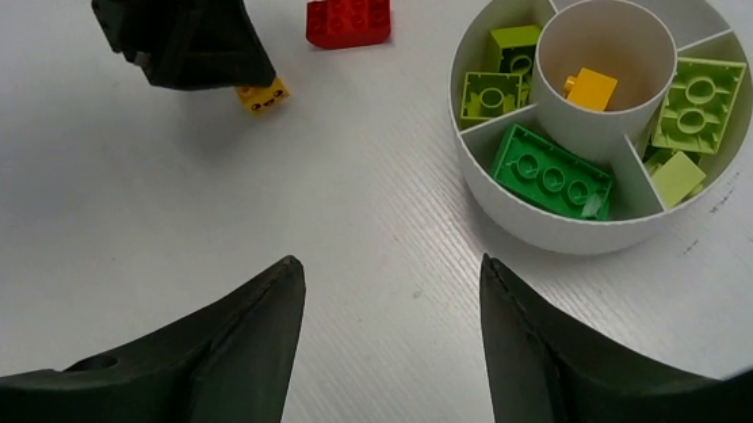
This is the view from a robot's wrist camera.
[INFO] L/R offset to the dish at (522, 224): right 6.2 centimeters
[INFO] the dish at (522, 224) observed depth: 27.8 centimeters
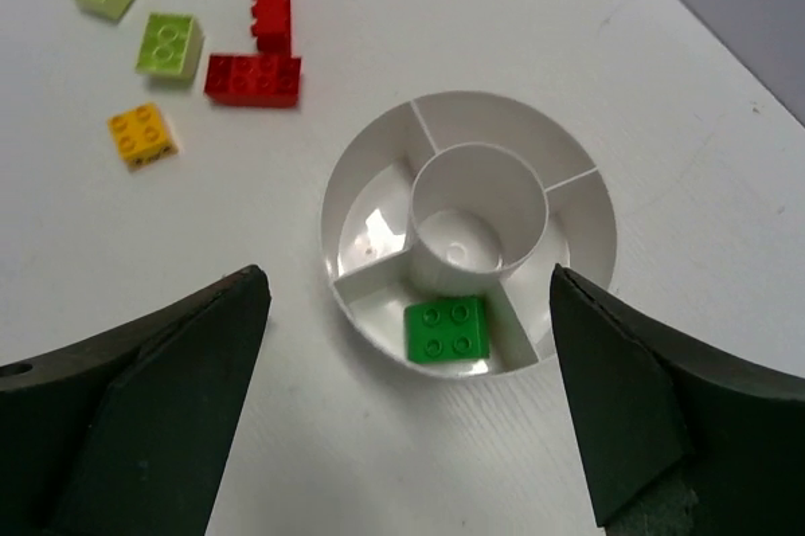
[INFO] L/R offset to the white round dish at (609, 214): right 9.8 centimeters
[INFO] the white round dish at (609, 214) observed depth: 27.0 centimeters
